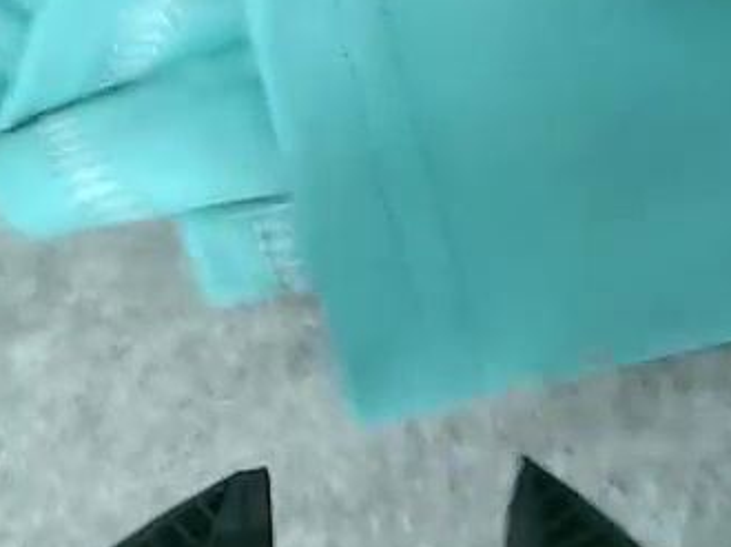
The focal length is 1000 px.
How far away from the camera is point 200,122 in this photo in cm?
13.5

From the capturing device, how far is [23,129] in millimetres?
141

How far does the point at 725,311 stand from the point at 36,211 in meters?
0.096

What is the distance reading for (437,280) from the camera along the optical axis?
137 millimetres

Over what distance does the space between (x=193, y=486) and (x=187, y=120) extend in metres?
0.066

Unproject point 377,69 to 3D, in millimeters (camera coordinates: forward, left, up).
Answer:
(129, -2, 26)

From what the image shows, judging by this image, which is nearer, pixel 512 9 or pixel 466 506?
pixel 512 9

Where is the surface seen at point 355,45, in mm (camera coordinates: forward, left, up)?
(128, 1, 29)

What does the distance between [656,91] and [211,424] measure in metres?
0.086

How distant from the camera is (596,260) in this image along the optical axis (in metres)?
0.139

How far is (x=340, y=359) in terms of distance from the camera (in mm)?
136

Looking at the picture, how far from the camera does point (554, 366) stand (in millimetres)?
143

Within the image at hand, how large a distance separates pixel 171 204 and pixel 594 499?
0.281ft

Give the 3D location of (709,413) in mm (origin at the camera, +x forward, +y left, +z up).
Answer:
(162, -55, -22)

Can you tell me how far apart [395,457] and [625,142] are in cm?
6.3

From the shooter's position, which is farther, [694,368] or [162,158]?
[694,368]

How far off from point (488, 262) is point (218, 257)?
0.037m

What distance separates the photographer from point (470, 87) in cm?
13.2

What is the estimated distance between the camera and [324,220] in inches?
5.17

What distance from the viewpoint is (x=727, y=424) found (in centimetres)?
16.3

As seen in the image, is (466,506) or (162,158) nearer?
(162,158)
